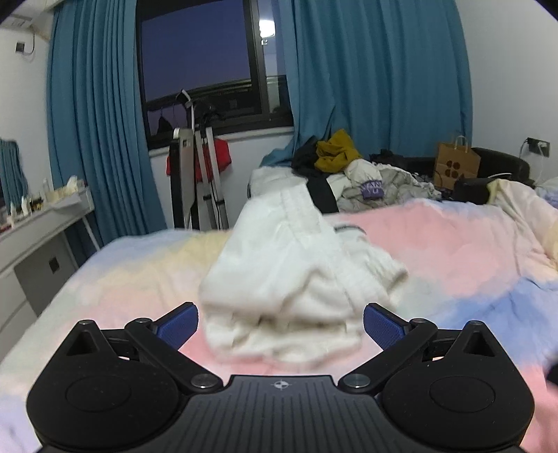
What distance is pixel <404, 192> from the camera at? Report lengths in meters. Return JSON.
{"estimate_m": 1.09}
Is pixel <477, 134> nearer to the camera than pixel <190, 130>, or the other way round? Return JSON.
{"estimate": "pixel <190, 130>"}
Find the real distance, not the image one, between pixel <225, 59> and pixel <477, 134>. Report lengths in meters. Return JSON.
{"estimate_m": 1.94}
What is the distance between the camera and pixel <374, 123>? Report lengths in meters. Return JSON.
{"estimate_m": 1.46}
Tell me the distance from the viewpoint to pixel <225, 59>. Report lengths in meters. Return JSON.
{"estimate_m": 1.46}
is the camera less than 3m away from pixel <283, 94>
Return JSON.
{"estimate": true}
what depth is pixel <220, 154> at
Report lengths in meters. Return JSON.
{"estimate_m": 1.48}
How far from pixel <283, 94> is pixel <404, 192>? Report lengths in meters. Return JSON.
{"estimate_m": 1.08}
